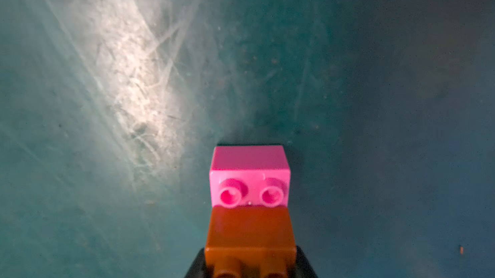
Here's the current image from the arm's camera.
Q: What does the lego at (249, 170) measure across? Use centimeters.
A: My estimate is 3.2 cm.
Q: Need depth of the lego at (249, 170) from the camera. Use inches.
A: Approximately 3.4 in.
